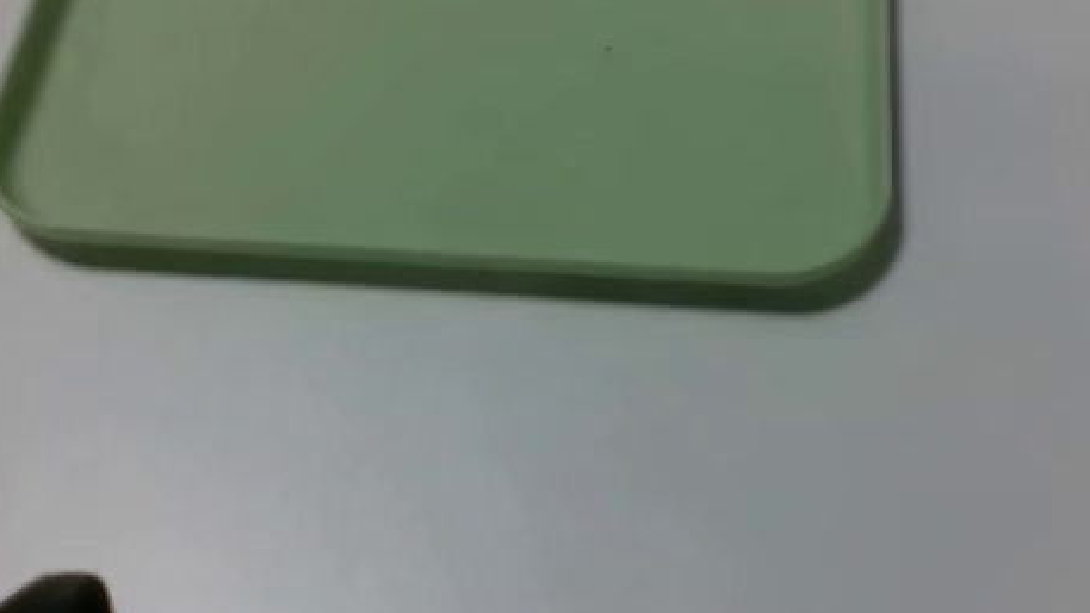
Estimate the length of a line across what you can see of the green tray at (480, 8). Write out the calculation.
Real size ≈ 23.9 cm
Edges: (29, 17), (890, 17)
Size in pixels = 890 − 29 = 861 px
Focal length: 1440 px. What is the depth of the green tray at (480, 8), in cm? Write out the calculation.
Distance = focal length × real size ÷ size in pixels = 1440 × 23.9 ÷ 861 = 40.0 cm
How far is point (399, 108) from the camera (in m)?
0.390
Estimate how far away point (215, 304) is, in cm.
36.7
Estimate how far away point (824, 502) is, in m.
0.334
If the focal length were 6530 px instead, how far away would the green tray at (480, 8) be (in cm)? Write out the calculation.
Distance = focal length × real size ÷ size in pixels = 6530 × 23.9 ÷ 861 = 181.3 cm
